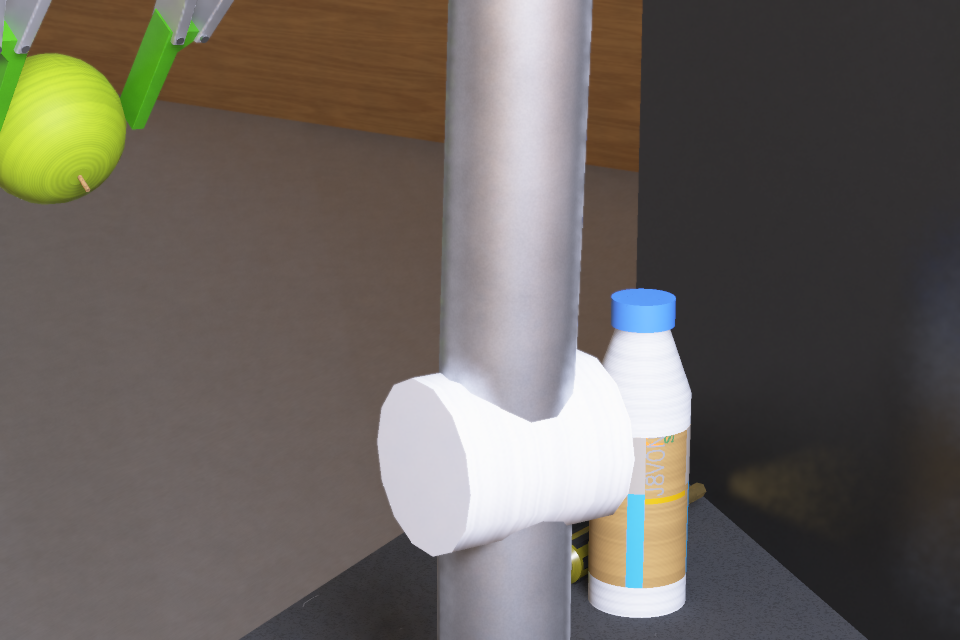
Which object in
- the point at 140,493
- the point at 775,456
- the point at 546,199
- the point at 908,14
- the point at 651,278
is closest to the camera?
the point at 546,199

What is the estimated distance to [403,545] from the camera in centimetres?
118.4

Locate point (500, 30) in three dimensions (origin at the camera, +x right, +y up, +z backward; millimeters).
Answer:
(7, 99, -791)

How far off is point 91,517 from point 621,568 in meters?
2.38

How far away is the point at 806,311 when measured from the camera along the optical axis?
43.63 inches

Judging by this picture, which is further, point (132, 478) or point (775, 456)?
point (132, 478)

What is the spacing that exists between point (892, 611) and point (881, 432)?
81 mm

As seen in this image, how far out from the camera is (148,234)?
502.6 cm

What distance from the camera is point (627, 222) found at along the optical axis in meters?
5.14

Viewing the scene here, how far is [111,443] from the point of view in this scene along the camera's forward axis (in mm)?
3700

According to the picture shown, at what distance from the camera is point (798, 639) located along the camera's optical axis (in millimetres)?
1072

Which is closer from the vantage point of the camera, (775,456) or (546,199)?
(546,199)

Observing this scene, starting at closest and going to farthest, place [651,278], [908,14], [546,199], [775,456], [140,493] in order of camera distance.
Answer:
[546,199], [908,14], [775,456], [651,278], [140,493]

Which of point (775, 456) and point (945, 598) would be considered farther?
point (775, 456)

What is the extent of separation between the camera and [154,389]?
3971mm

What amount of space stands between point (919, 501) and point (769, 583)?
0.14 meters

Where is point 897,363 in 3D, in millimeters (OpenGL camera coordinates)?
(184, -19, -1021)

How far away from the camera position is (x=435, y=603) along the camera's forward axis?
3.647 feet

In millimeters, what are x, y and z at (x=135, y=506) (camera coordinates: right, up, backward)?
(-511, -276, -3428)

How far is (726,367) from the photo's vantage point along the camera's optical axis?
1208 mm

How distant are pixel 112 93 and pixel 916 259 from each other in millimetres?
437

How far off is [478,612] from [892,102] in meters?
0.31

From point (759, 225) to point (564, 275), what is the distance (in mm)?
346
